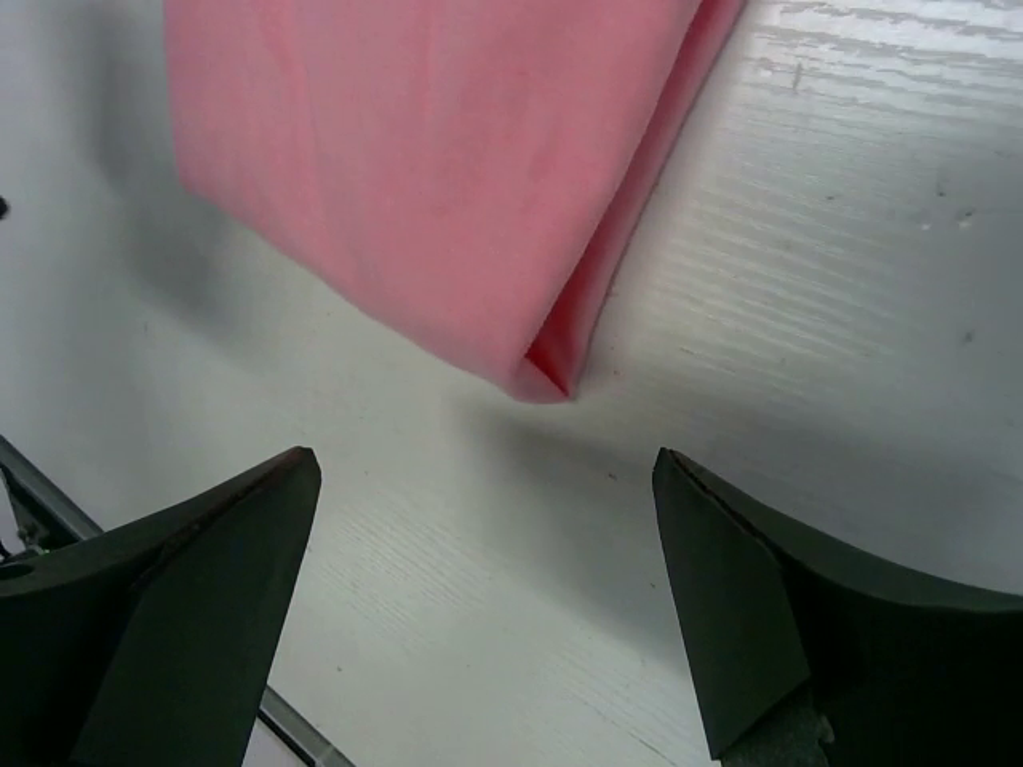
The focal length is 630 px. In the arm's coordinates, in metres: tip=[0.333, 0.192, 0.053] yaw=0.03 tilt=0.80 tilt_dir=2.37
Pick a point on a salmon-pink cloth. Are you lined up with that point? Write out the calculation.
Salmon-pink cloth: pixel (453, 155)
Where the gripper would land if lowered vertically: (570, 413)
Error right in the picture: about -0.019 m
Error up in the picture: about 0.069 m
Picture right, in the arm's axes = (cos(yaw), sin(yaw)) = (cos(0.03), sin(0.03)) = (1.000, 0.030)
Picture up, in the arm's axes = (-sin(yaw), cos(yaw)) = (-0.030, 1.000)
Move = error right * picture right + error up * picture up = -0.019 * (1.000, 0.030) + 0.069 * (-0.030, 1.000) = (-0.021, 0.068) m
Goal = tip + move = (0.333, 0.192) + (-0.021, 0.068) = (0.312, 0.260) m
Distance to move = sqrt((-0.021)^2 + 0.068^2) = 0.071 m
Lined up (within 0.02 m)? 0.071 >= 0.02, so no
